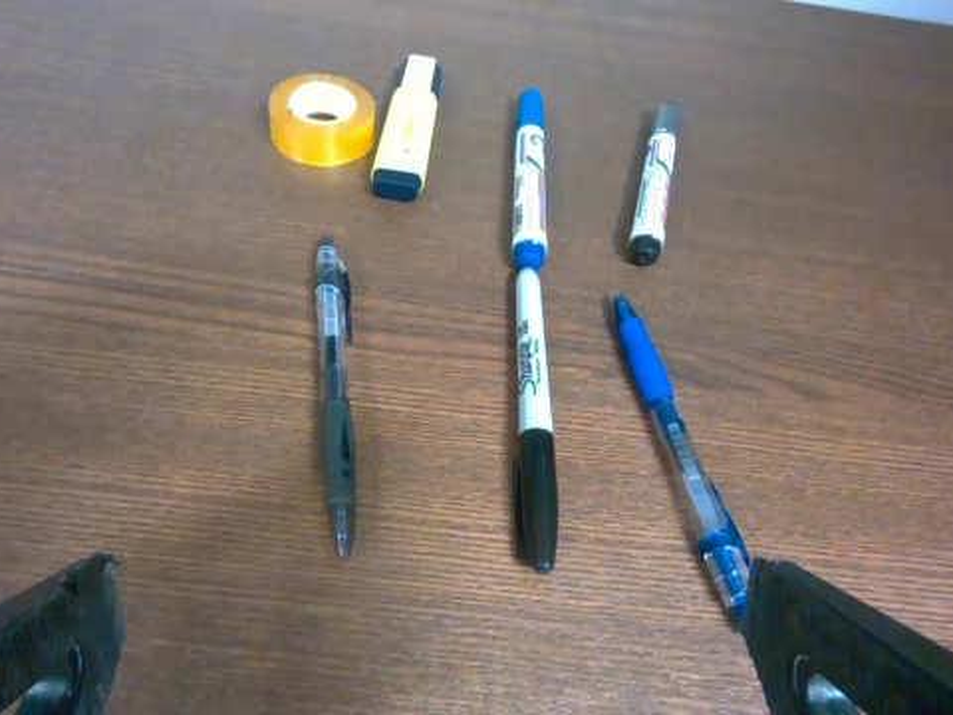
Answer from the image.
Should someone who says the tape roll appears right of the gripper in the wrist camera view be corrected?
Yes
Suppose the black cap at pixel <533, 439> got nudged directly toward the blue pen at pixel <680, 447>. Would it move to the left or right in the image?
Right
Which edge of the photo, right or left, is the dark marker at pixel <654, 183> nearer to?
Right
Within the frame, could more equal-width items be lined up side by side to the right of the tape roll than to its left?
Yes
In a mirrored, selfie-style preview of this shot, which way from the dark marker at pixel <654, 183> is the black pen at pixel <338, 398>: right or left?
Right
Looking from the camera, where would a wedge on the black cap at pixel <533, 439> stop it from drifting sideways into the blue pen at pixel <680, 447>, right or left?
Right
